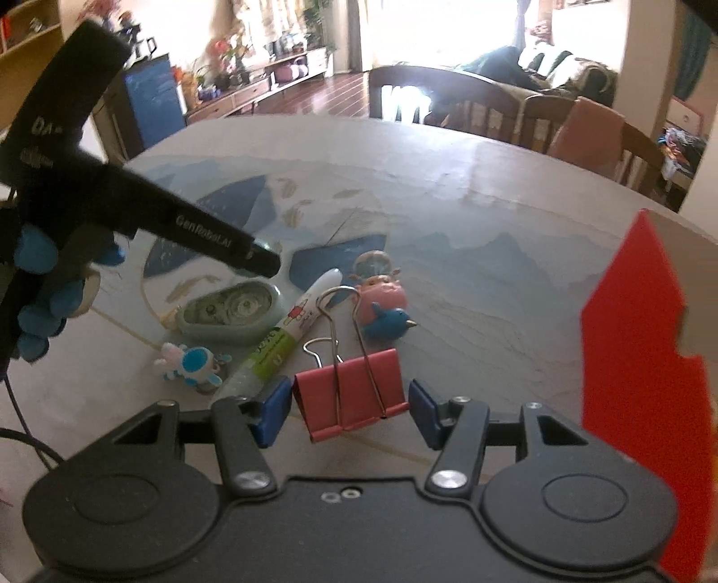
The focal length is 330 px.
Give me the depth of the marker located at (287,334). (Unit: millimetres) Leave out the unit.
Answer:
205
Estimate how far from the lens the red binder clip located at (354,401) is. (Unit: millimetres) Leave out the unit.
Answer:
133
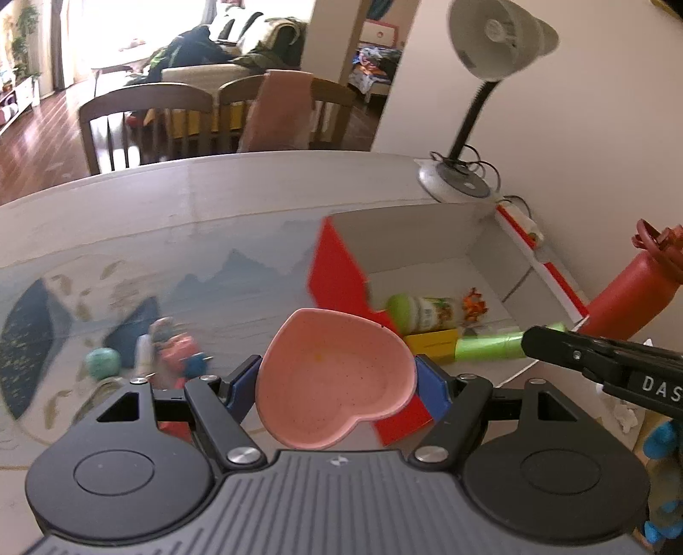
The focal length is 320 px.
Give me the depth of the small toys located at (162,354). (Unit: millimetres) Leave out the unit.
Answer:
266
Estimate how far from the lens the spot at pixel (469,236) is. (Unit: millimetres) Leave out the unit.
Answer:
442
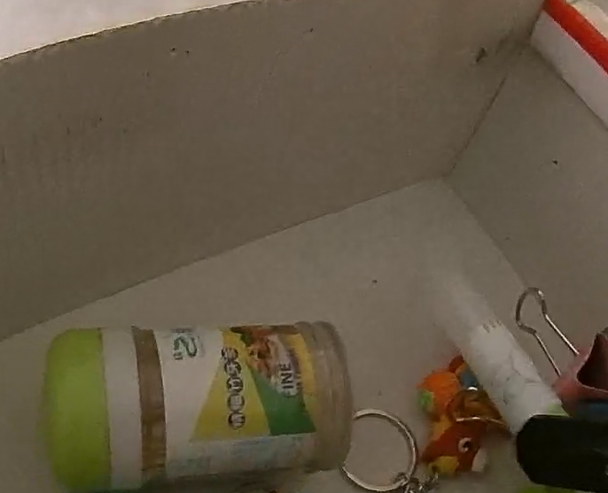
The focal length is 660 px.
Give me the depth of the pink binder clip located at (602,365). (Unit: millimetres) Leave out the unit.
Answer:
196
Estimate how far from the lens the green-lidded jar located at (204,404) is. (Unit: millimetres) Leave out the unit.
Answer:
159
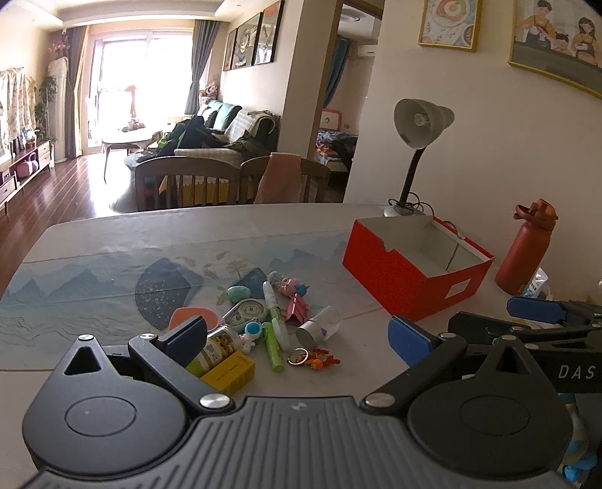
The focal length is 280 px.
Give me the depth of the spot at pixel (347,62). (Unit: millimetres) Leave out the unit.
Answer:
4372
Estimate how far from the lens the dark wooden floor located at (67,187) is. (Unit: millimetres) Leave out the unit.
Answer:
2432
